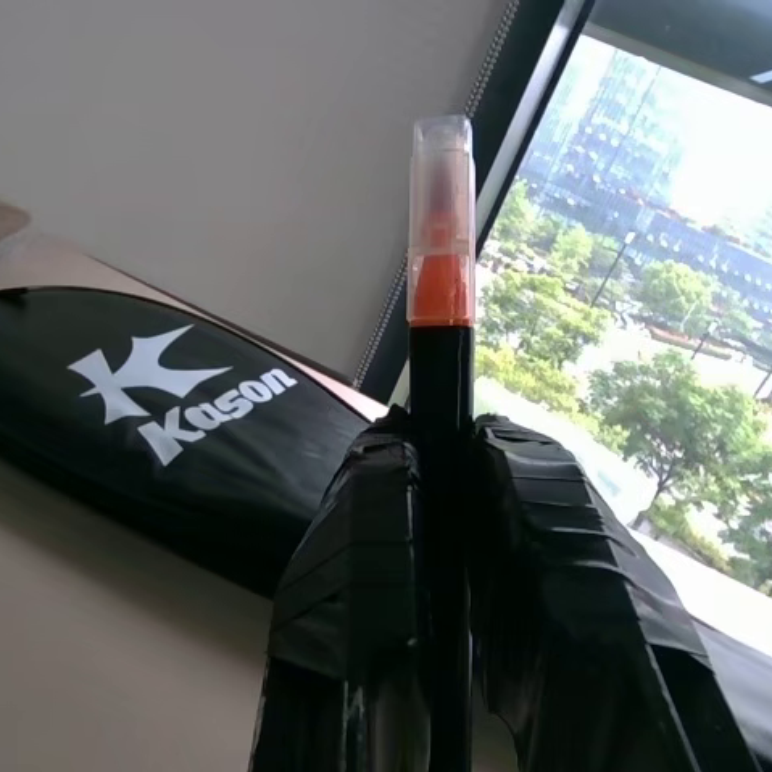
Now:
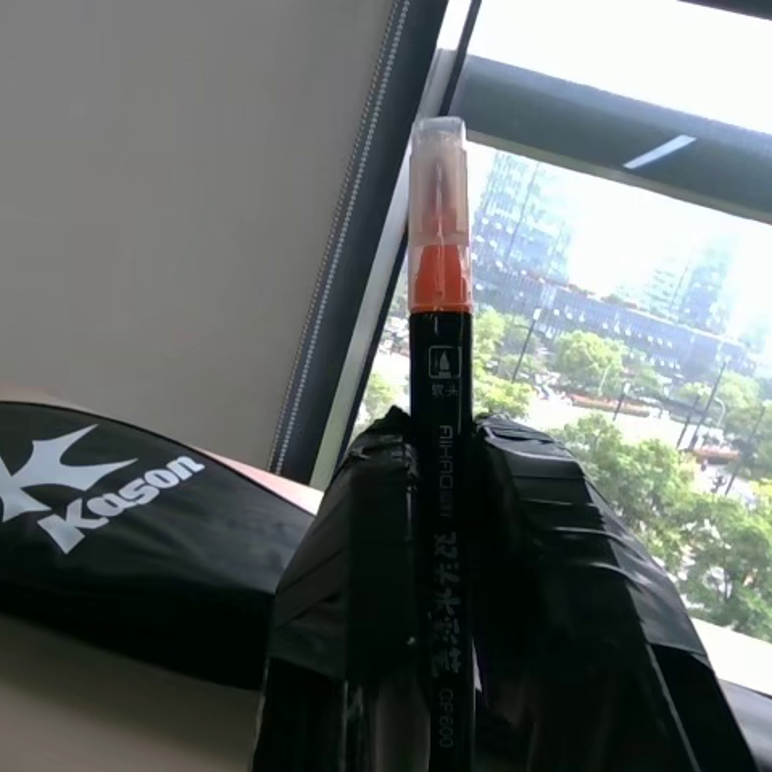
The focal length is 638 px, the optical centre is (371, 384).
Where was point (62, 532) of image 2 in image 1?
[160, 442]
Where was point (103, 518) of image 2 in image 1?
[201, 430]
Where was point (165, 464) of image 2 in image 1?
[259, 376]
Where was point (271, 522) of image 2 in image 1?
hidden
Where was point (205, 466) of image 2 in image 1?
[298, 382]
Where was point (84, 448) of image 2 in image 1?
[181, 350]
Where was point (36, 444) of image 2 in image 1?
[135, 340]
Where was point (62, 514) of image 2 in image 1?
[160, 422]
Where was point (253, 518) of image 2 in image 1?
[344, 441]
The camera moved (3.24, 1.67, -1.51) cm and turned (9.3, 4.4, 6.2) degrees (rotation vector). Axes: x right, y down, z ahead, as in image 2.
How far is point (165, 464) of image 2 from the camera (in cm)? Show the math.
Match in image 1: (259, 376)
Lens distortion: small
Without the rotation = (259, 376) rotated by (-9.3, -4.4, -6.2) degrees = (211, 496)
Parallax in x = 211 − 165 = 46 px
Pixels from centre = 211 − 371 = -160 px
Depth = (focal length × move right − pixels from centre × move ahead) / parallax = (638 × 3.24 − (-160) × (-1.51)) / 46 = (2067.12 − 241.6) / 46 = 1825.52 / 46 = 39.7 cm
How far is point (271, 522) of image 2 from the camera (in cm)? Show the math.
Match in image 1: hidden, so can't triangulate
Estimated depth ≈ 37.3 cm
